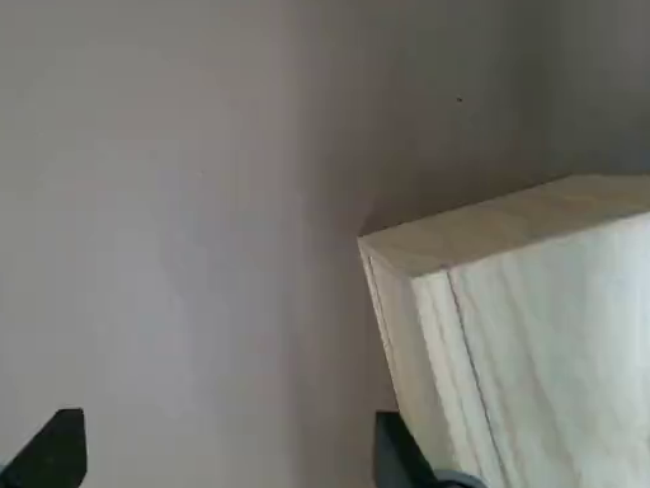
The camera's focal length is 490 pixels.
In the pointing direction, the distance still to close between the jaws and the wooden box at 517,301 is 223 millimetres.
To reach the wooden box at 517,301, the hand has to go right.
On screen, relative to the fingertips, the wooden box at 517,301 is higher.
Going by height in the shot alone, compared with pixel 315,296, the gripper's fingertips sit lower.
